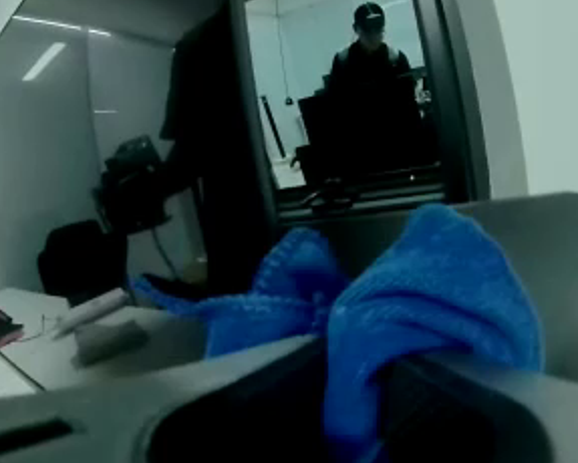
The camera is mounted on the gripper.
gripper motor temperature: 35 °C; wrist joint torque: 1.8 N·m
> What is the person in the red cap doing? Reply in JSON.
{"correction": "The person's cap is black, not red.", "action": "facing a dark object, with head tilted down"}
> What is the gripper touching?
It seems to be holding a crumpled blue cloth.
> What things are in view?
A blue cloth, a person in a cap, a dark chair, a pale table with a few items on it, and a dark-framed opening are in view.
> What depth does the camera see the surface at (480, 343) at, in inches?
Looks like 3.2 inches.
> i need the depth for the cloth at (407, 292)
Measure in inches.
3.5 inches from the camera.
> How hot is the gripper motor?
35 °C
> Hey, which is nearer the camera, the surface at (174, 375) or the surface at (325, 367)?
I'd say the surface at (174, 375).
